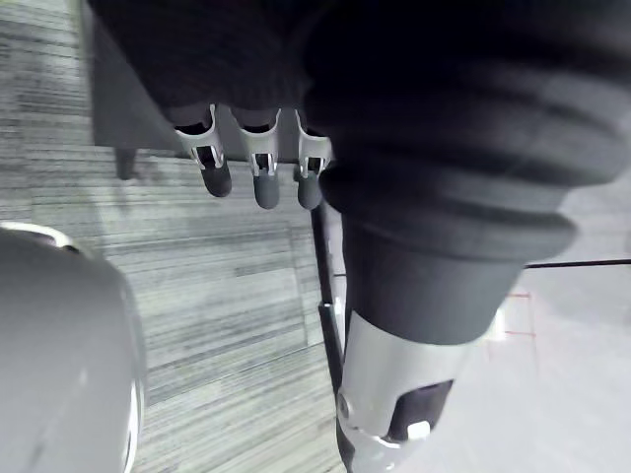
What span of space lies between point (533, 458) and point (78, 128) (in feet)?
2.99

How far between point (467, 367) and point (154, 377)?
0.56m

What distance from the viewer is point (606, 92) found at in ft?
0.13

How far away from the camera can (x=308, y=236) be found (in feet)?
2.46

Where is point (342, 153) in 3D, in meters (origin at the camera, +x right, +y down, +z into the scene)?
(0.004, -0.018, 0.057)

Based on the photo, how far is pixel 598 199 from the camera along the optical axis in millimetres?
363

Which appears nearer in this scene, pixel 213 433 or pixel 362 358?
pixel 362 358

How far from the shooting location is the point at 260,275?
26.13 inches

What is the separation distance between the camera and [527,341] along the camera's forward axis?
448 mm

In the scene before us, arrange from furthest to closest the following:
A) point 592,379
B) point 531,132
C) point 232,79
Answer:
1. point 592,379
2. point 232,79
3. point 531,132

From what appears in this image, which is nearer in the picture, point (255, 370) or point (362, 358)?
point (362, 358)

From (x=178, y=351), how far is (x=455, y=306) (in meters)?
0.60

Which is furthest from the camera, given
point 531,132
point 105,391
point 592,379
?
point 592,379

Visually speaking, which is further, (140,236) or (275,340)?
(275,340)

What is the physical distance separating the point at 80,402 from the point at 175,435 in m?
0.52

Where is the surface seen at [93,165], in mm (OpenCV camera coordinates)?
(-386, -138, 502)

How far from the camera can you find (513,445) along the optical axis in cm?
48.8

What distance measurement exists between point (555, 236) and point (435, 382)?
0.05 meters

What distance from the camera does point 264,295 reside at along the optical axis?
66.5cm

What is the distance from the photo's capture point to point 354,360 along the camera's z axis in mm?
83

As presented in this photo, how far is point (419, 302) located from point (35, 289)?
140mm

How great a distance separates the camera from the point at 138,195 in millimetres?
538

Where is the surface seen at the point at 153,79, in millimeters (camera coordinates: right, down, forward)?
(-46, -46, 82)
